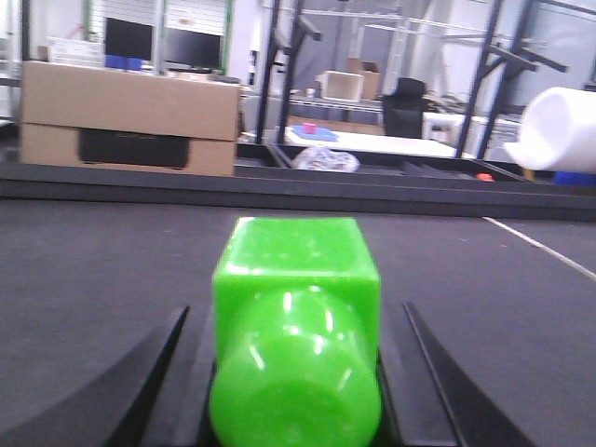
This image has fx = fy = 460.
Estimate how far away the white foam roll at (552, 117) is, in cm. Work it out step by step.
Actual size ≈ 30.6 cm
Endpoints: (549, 170), (554, 87)
Size in the image = √((554 - 549)² + (170 - 87)²) = 83 px
Distance from the camera = focal length · actual size / size in the image = 460 · 30.6 / 83 = 169.6 cm
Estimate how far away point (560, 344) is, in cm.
70.4
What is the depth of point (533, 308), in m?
0.803
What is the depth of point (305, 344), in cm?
8.2
